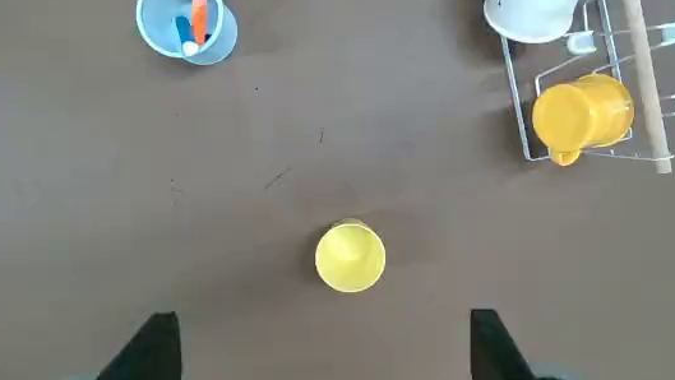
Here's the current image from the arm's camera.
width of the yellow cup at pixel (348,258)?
I'd say 8.4 cm.
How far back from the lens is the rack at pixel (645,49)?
44.3 cm from the camera.
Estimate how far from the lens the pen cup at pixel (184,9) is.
56.6 cm, roughly.
